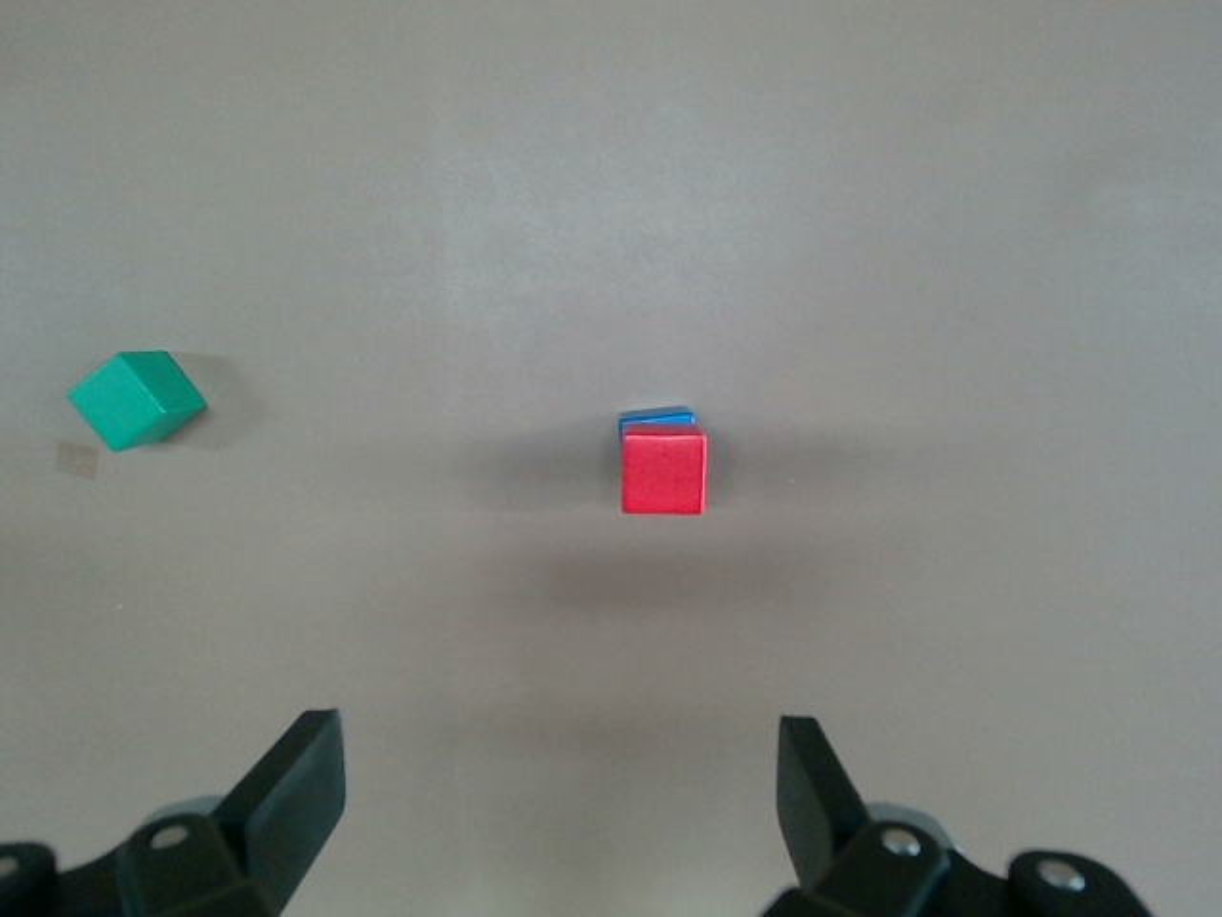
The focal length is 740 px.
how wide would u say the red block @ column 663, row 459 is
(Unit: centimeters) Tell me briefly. Roughly 4.9 cm.
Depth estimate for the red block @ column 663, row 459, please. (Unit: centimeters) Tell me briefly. I'd estimate 43.8 cm.
